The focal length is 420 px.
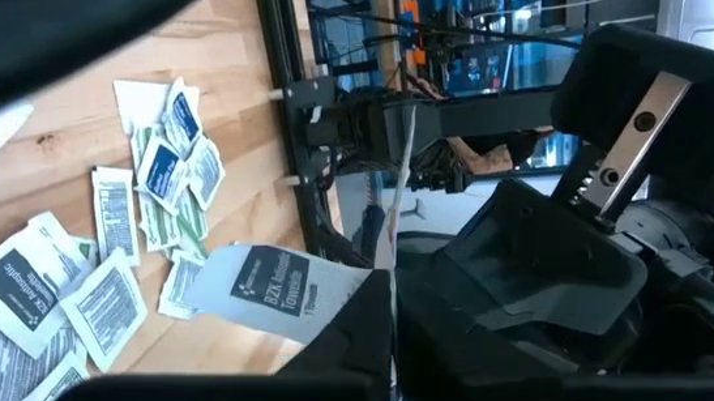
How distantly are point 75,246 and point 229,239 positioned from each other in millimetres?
164

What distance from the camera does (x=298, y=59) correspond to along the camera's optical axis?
1.826 ft

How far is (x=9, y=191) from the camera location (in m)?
0.200

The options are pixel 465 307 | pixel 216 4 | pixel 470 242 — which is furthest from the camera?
pixel 216 4

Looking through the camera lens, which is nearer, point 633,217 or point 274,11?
point 633,217

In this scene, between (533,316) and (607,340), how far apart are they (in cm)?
3.6

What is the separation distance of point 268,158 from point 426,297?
42.2cm

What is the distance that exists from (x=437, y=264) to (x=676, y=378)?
4.33 inches

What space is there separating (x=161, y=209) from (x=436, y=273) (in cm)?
23.2

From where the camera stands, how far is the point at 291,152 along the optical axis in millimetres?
541

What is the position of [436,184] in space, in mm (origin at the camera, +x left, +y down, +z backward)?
(-347, -67, -1857)

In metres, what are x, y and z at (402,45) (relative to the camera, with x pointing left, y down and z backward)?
(-0.185, -0.630, -1.746)

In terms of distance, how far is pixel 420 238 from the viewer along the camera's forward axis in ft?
9.414

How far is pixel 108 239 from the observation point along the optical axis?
25.3 cm

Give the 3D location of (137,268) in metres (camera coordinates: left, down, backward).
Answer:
(0.144, 0.045, -0.274)

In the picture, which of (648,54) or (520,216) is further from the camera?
(520,216)

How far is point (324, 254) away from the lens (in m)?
0.593

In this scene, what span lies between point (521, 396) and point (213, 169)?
1.190 feet

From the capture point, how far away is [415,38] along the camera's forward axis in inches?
71.44

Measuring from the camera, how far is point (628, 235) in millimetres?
151

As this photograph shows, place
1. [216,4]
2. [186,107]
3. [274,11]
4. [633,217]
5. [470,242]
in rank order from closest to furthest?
[470,242]
[633,217]
[186,107]
[216,4]
[274,11]

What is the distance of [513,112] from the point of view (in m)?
0.488

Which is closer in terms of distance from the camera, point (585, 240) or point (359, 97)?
point (585, 240)
